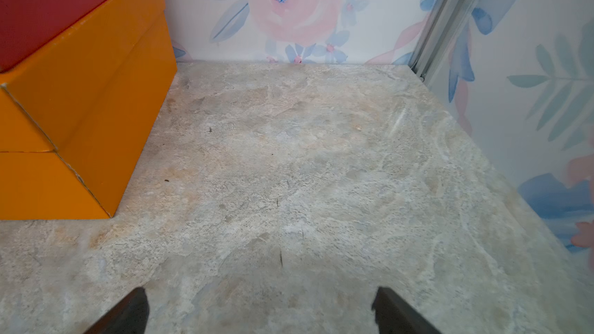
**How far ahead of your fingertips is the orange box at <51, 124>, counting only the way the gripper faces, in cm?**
6.9 centimetres

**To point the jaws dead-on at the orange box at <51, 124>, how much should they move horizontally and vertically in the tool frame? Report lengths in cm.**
12.7 centimetres left, 4.8 centimetres up

